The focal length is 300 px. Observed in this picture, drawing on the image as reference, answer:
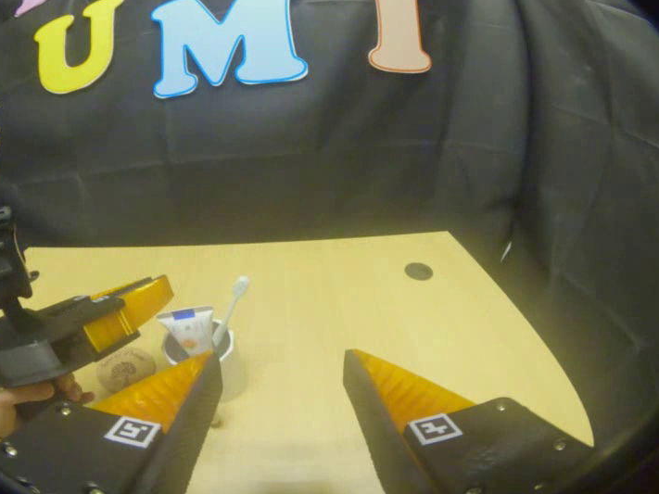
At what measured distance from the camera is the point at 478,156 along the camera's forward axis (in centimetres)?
64.6

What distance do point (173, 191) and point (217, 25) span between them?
1.561ft

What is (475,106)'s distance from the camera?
0.578 meters

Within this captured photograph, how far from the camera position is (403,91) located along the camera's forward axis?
564mm

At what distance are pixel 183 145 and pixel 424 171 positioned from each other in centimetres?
57.5

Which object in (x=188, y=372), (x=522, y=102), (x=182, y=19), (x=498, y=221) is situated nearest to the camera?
(x=188, y=372)

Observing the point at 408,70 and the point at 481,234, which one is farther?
the point at 481,234

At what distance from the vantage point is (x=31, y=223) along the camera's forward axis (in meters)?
0.595

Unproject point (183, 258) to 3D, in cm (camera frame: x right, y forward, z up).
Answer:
(-30.2, 56.6, -3.0)

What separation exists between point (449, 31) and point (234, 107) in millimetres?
560

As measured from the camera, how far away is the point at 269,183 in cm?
65.7

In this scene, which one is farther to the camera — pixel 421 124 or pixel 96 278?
pixel 421 124

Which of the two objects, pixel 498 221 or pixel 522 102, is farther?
pixel 498 221

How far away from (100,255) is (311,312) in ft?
1.683

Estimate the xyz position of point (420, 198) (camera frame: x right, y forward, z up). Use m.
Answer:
(0.227, 0.705, 0.131)

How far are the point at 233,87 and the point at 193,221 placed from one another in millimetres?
380

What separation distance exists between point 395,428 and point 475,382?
1.119ft

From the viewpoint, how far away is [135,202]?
63.8 cm

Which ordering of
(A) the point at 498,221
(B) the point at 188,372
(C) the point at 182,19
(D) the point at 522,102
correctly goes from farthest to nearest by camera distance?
(A) the point at 498,221
(D) the point at 522,102
(C) the point at 182,19
(B) the point at 188,372

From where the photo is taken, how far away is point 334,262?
0.581 meters

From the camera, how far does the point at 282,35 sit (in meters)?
0.484

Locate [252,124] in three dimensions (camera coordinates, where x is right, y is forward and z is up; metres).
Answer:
(-0.162, 0.585, 0.304)

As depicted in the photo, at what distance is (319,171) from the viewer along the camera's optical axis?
65.5 centimetres
